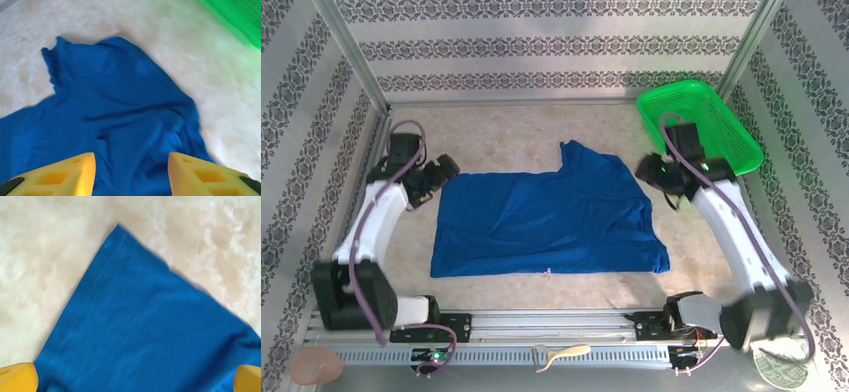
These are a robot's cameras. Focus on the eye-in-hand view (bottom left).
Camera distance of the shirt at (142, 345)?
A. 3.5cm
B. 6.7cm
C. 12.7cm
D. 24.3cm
D. 24.3cm

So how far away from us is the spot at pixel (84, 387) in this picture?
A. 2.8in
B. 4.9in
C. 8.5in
C. 8.5in

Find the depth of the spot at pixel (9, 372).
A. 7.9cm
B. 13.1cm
A. 7.9cm

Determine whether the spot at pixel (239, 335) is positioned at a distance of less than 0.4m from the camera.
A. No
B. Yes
B. Yes

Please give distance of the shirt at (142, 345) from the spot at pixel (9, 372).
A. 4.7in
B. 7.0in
B. 7.0in

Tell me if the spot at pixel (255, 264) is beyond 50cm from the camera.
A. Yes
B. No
B. No

